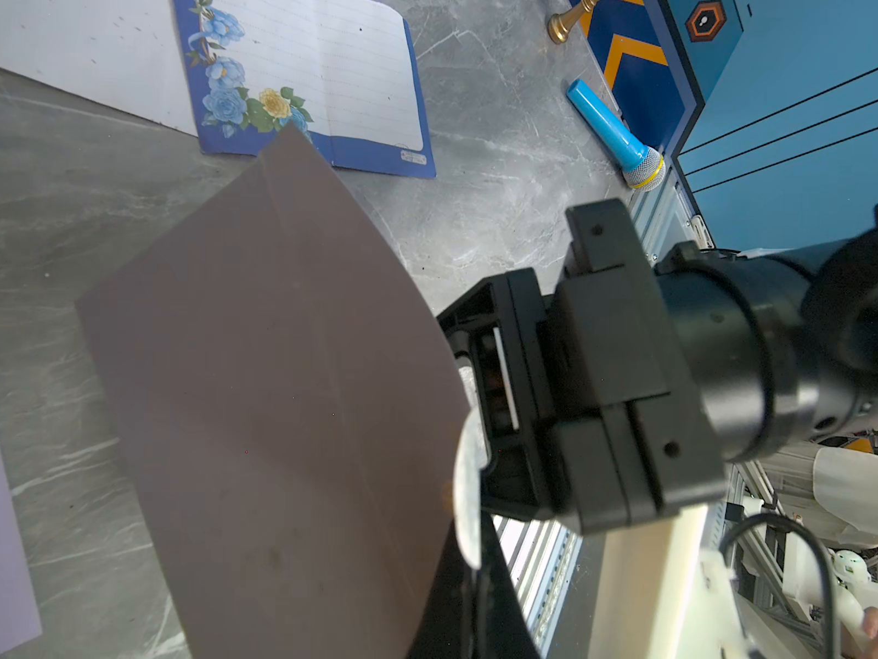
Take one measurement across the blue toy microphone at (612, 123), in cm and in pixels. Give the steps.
Real span: about 15.9 cm
Opposite edges: (584, 83), (656, 186)
Span in the image = sqrt((656 - 584)^2 + (186 - 83)^2) = 126 px
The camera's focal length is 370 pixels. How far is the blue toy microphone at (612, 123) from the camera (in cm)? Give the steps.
Depth = focal length * real span / span in the image = 370 * 15.9 / 126 = 46.7 cm
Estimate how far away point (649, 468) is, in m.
0.074
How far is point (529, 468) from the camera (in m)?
0.097
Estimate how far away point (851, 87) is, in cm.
46.2
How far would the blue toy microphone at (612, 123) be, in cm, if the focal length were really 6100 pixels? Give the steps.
Depth = focal length * real span / span in the image = 6100 * 15.9 / 126 = 769.8 cm
